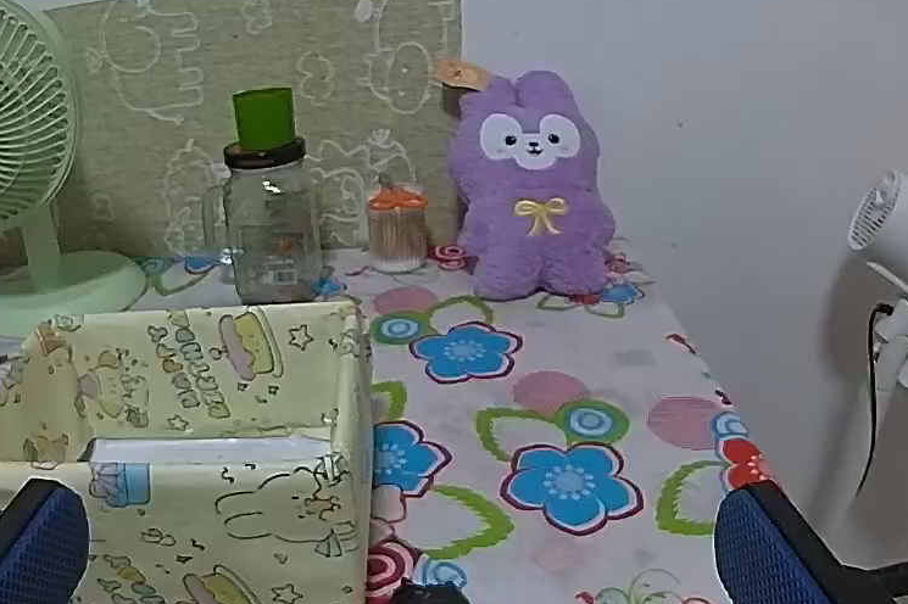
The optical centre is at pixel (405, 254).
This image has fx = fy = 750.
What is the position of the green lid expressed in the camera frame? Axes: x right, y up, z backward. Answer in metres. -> (-0.117, 0.136, -0.612)
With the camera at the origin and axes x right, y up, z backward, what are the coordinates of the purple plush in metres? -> (0.117, 0.040, -0.632)
